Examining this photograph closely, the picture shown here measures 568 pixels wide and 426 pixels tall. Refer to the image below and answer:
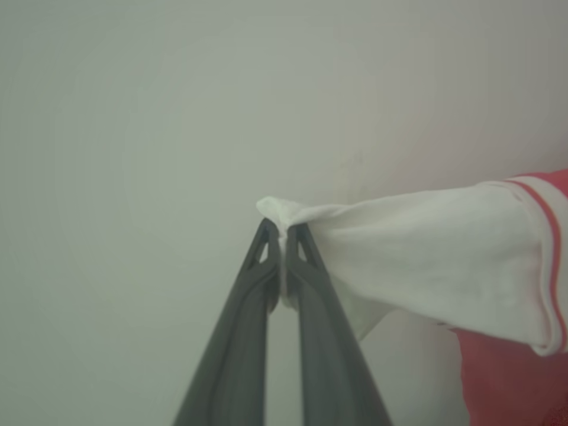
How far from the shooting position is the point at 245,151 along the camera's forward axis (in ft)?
0.853

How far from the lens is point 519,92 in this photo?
23.2 centimetres

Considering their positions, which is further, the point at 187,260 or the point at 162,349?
the point at 162,349

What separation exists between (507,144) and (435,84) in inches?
3.42

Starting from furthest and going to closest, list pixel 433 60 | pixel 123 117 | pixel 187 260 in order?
pixel 187 260
pixel 123 117
pixel 433 60

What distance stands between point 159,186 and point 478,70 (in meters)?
0.297

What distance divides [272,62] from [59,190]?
23.4 cm

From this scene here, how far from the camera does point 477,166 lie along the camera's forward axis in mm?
252

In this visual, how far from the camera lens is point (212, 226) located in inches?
11.18

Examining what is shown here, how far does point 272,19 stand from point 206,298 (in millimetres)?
269

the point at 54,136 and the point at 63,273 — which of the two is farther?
the point at 63,273

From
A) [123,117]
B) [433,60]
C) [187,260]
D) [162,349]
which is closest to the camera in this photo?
[433,60]

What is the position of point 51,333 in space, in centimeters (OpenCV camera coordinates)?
(-26.8, 13.9, 33.5)

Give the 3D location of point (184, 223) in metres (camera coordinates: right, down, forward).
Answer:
(-0.096, 0.010, 0.285)

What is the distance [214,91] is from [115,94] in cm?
8.8

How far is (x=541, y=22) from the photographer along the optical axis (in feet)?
0.704

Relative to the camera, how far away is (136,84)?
0.247m

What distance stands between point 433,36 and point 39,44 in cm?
32.9

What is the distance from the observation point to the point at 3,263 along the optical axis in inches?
12.14

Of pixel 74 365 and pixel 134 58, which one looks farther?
pixel 74 365

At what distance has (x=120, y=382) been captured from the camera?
1.165 feet

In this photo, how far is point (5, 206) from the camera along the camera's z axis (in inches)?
11.31

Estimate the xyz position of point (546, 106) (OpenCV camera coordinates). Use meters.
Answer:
(0.227, -0.092, 0.233)
